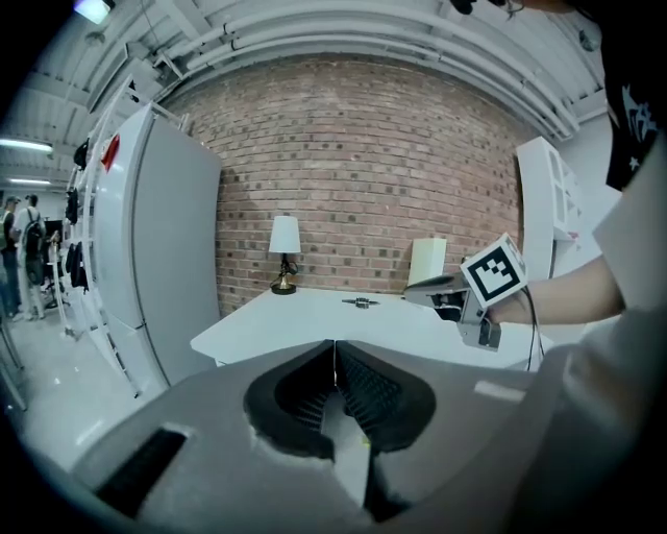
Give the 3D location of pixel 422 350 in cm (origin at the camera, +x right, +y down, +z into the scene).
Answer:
(25.1, 24.8, 38.4)

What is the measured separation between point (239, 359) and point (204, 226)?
753mm

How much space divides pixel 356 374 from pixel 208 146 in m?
1.45

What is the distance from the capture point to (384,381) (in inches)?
2.38

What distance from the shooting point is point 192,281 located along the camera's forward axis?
0.64m

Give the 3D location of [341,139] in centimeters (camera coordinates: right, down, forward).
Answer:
(3.7, -72.1, 76.2)

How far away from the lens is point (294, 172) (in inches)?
31.45

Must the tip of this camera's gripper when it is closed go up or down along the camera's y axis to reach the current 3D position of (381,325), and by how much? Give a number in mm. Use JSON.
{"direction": "down", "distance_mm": 165}

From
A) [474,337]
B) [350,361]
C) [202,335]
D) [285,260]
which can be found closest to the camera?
[350,361]

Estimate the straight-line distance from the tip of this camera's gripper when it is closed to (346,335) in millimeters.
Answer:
393

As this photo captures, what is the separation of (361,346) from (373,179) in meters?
0.89

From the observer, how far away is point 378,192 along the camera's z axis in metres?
0.80

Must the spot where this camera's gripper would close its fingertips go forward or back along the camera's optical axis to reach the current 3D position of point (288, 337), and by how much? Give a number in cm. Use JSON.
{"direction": "forward", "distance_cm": 31.6}

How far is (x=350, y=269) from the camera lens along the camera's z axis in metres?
0.86

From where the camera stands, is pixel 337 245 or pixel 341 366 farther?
pixel 337 245

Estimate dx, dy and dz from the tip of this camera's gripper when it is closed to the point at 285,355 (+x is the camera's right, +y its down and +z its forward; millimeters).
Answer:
(-37, 0, -27)

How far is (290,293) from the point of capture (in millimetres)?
767

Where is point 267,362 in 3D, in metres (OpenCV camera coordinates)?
(-0.036, 0.052, 0.072)

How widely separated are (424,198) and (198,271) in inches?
51.57

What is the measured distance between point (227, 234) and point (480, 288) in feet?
3.68

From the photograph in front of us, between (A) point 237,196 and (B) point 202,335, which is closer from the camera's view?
(B) point 202,335

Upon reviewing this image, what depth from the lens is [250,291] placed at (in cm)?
90.2

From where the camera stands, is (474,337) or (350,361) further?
(474,337)

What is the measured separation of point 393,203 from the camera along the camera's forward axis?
80.7 cm

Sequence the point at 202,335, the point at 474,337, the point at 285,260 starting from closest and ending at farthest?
the point at 474,337 → the point at 202,335 → the point at 285,260

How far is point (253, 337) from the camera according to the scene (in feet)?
1.31

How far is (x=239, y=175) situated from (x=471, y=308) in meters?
1.17
